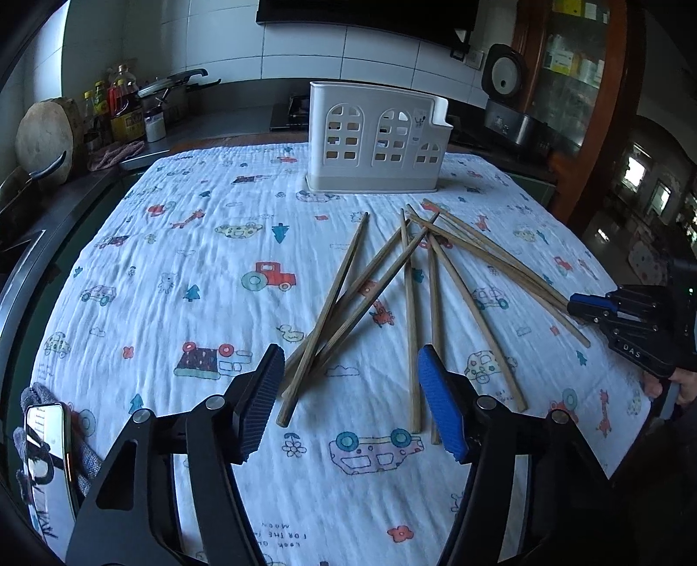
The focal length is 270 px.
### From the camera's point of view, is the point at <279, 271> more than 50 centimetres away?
No

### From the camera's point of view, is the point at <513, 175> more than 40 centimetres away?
Yes

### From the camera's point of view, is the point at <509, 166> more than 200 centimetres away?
No

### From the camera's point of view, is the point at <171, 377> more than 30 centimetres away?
No

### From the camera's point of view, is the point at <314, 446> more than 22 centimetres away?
No

